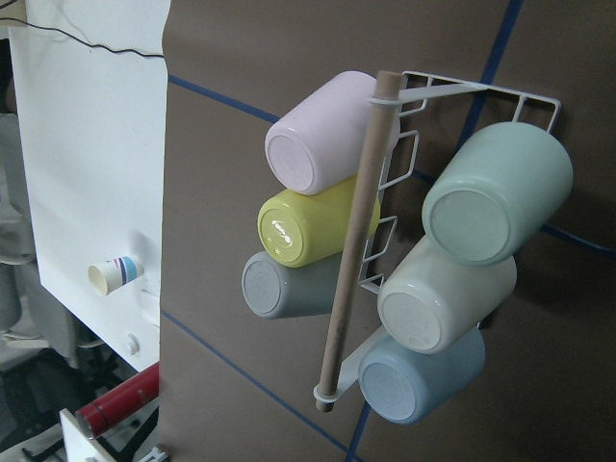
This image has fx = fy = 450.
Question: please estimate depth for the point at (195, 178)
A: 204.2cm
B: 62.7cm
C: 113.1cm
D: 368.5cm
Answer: B

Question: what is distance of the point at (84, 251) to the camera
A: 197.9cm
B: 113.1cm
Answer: B

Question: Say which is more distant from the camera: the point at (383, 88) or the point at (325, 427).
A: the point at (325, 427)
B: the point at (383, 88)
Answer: A

